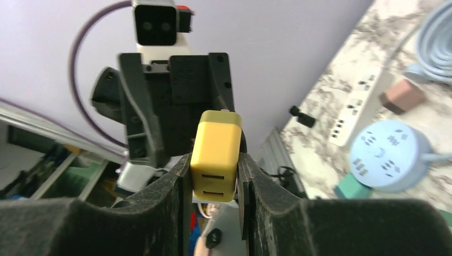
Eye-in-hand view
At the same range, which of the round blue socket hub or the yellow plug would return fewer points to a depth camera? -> the yellow plug
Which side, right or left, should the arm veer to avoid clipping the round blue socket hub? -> left
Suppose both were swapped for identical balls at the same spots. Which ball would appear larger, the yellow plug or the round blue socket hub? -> the yellow plug
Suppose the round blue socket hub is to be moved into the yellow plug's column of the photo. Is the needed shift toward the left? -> yes
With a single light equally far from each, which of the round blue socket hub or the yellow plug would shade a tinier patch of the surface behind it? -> the yellow plug
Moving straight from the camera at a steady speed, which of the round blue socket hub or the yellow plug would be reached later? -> the round blue socket hub
